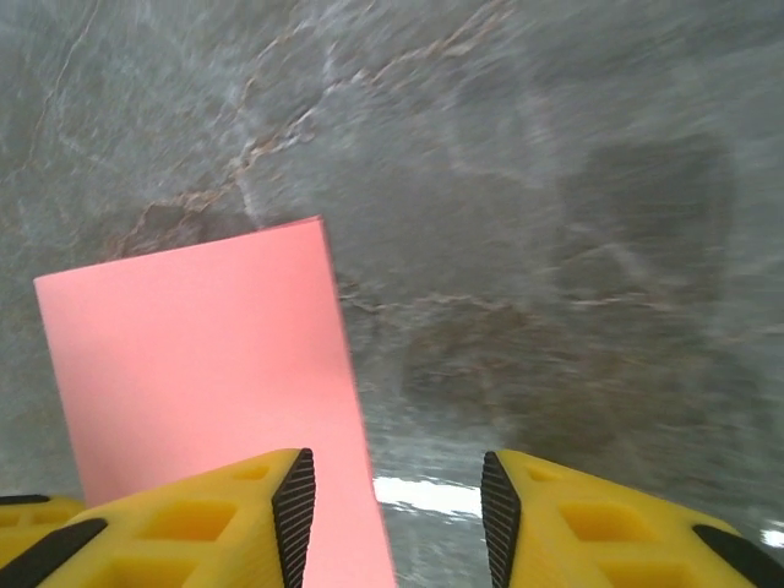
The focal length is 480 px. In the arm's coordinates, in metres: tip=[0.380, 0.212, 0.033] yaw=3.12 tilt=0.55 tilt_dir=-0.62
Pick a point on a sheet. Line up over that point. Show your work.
Sheet: at (196, 355)
Going straight down, the gripper lands at: (430, 436)
Error right in the image ≈ -0.069 m
Error up in the image ≈ 0.011 m
Image right, in the arm's axes = (cos(yaw), sin(yaw)) = (cos(3.12), sin(3.12)) = (-1.000, 0.022)
Image up, in the arm's axes = (-sin(yaw), cos(yaw)) = (-0.022, -1.000)
Move = error right × image right + error up × image up = -0.069 × (-1.000, 0.022) + 0.011 × (-0.022, -1.000) = (0.069, -0.013) m
Goal = tip + move = (0.380, 0.212) + (0.069, -0.013) = (0.449, 0.199) m
Length of the move = √(0.069² + (-0.013)²) = 0.070 m
Lined up to begin with (within 0.02 m)? 0.070 ≥ 0.02, so no
